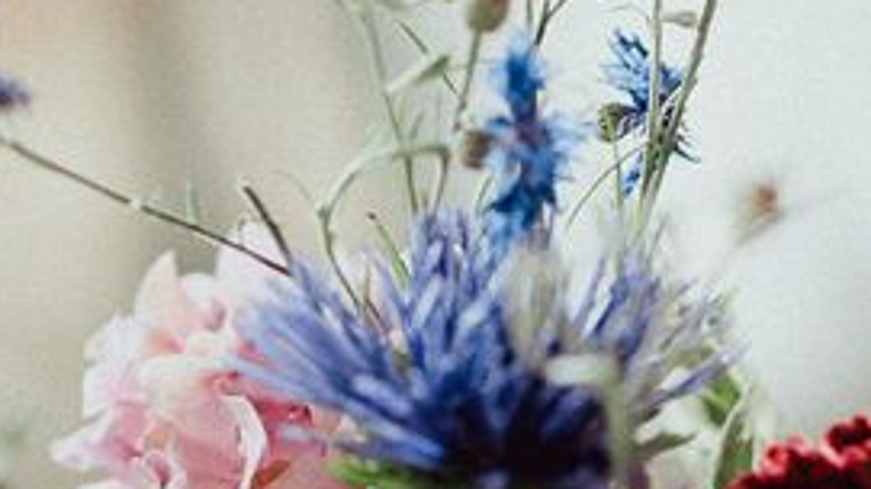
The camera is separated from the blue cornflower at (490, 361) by 73.6 centimeters.
